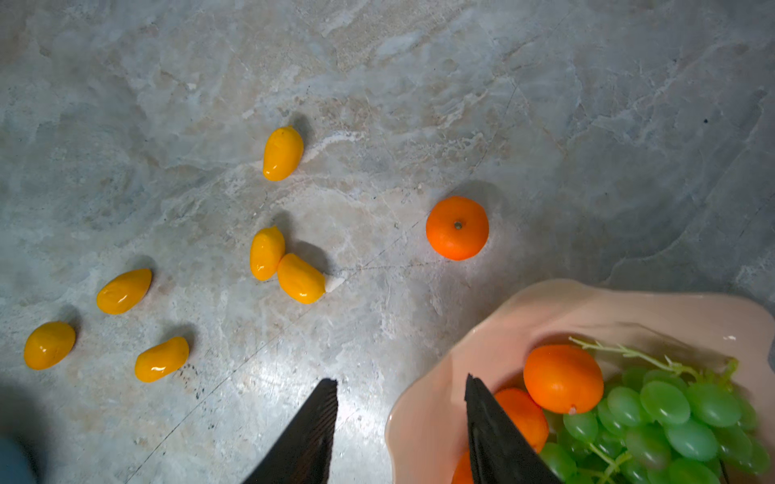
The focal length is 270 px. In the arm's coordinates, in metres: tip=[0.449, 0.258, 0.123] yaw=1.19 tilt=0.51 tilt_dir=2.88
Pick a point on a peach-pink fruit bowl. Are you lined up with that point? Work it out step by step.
Peach-pink fruit bowl: at (436, 414)
Where the gripper would land: (405, 316)
Error right in the image ≈ 0.021 m
Error up in the image ≈ -0.048 m
Image right, in the arm's axes = (cos(yaw), sin(yaw)) = (cos(1.19), sin(1.19)) = (0.372, 0.928)
Image up, in the arm's axes = (-sin(yaw), cos(yaw)) = (-0.928, 0.372)
Move = error right × image right + error up × image up = 0.021 × (0.372, 0.928) + (-0.048) × (-0.928, 0.372) = (0.052, 0.002) m
Goal = tip + move = (0.449, 0.258) + (0.052, 0.002) = (0.501, 0.260) m
Length of the move = √(0.052² + 0.002²) = 0.052 m
Lined up (within 0.02 m)? 0.052 ≥ 0.02, so no
